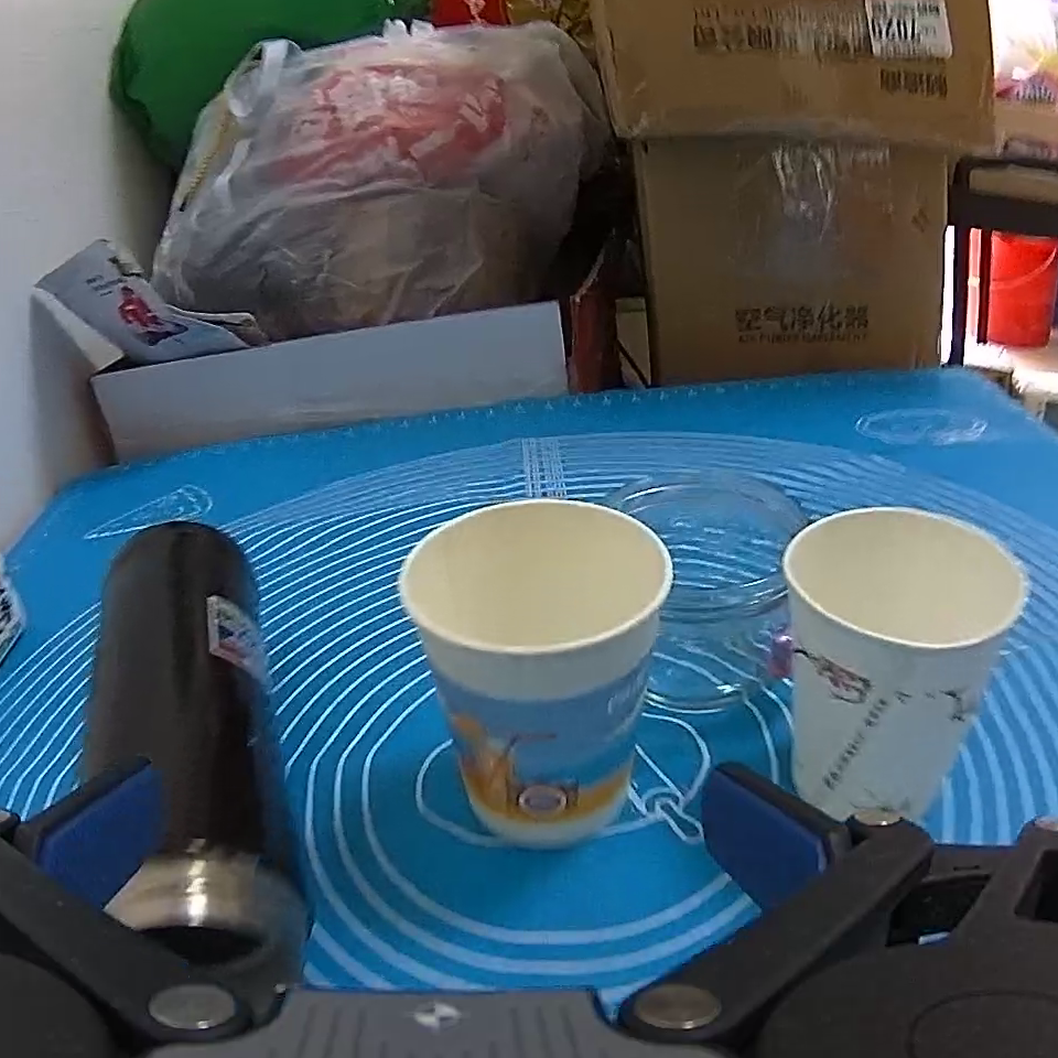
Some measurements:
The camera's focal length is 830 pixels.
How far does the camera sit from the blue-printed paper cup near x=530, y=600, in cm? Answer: 24.1 centimeters
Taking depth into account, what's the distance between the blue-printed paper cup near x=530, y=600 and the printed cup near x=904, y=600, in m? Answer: 0.114 meters
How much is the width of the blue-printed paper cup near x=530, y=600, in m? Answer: 0.059 meters
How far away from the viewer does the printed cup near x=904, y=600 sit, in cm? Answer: 21.8 centimeters
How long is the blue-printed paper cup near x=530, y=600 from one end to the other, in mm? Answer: 98 millimeters
